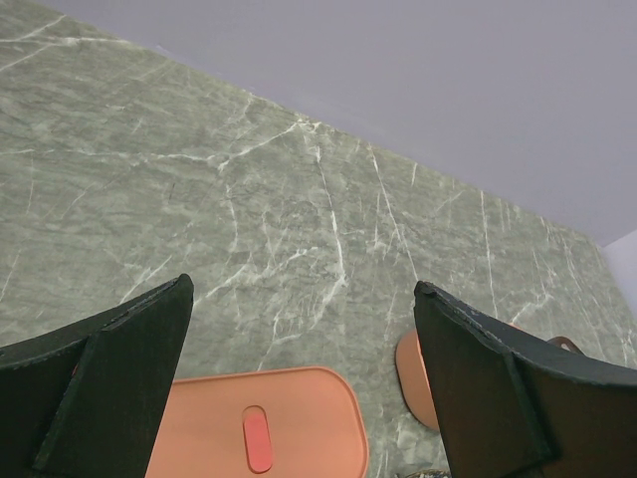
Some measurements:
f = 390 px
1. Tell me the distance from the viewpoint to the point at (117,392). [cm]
9.6 cm.
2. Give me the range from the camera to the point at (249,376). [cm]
31.4 cm.
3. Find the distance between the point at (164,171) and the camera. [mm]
391 mm.
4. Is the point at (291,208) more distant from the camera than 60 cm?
No.
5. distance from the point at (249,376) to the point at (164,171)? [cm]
21.9 cm.
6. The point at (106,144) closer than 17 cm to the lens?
No.
